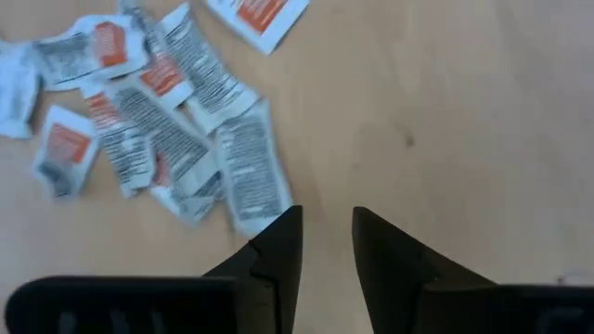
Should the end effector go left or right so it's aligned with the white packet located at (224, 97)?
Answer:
left
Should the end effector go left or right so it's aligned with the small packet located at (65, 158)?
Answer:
left
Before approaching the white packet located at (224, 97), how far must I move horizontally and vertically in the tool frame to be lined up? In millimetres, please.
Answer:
left 45 and up 39
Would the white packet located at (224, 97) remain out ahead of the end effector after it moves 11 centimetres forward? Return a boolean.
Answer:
False
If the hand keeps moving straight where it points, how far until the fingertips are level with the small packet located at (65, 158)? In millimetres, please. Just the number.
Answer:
47
